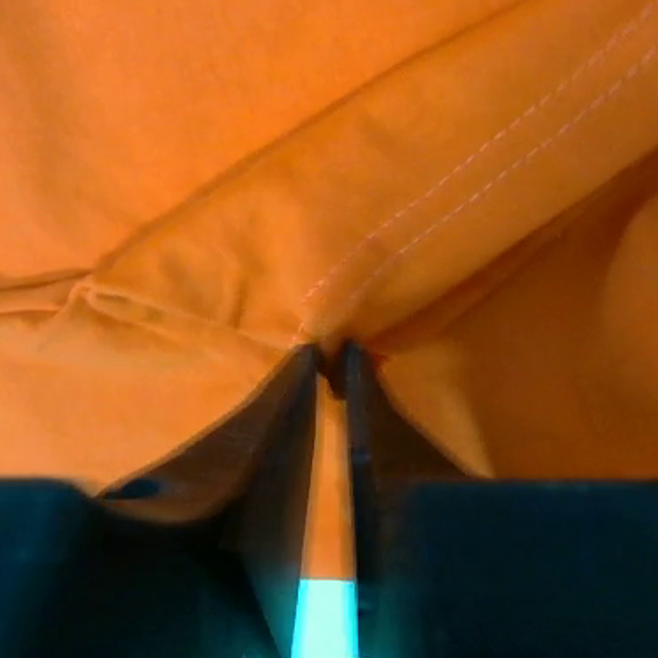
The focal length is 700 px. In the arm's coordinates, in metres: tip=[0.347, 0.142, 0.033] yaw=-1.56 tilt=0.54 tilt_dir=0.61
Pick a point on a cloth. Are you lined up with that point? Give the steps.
Cloth: pixel (545, 129)
Spot straight below the gripper: (343, 344)
Gap right in the picture ~ 0.038 m
Gap up in the picture ~ 0.051 m
Picture right, in the arm's axes = (cos(yaw), sin(yaw)) = (cos(-1.56), sin(-1.56)) = (0.011, -1.000)
Picture up, in the arm's axes = (-sin(yaw), cos(yaw)) = (1.000, 0.011)
Move = gap right * picture right + gap up * picture up = 0.038 * (0.011, -1.000) + 0.051 * (1.000, 0.011) = (0.051, -0.037) m
Target = tip + move = (0.347, 0.142) + (0.051, -0.037) = (0.398, 0.105) m
Length of the move = sqrt(0.051**2 + (-0.037)**2) = 0.063 m
Lined up (within 0.02 m)? 0.063 >= 0.02, so no
